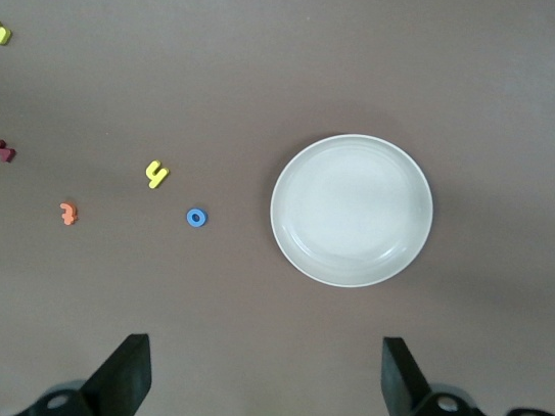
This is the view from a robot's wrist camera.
Camera distance of the surface at (380, 263)? No need to be exact. Tell me briefly.

Close to 513 millimeters.

Can you tell me which is farther away, the surface at (297, 6) or the surface at (328, 267)? Tell me briefly.

The surface at (328, 267) is further away.

Which is more close to camera, the surface at (260, 330) or the surface at (59, 415)? Tell me briefly.

The surface at (59, 415) is closer to the camera.

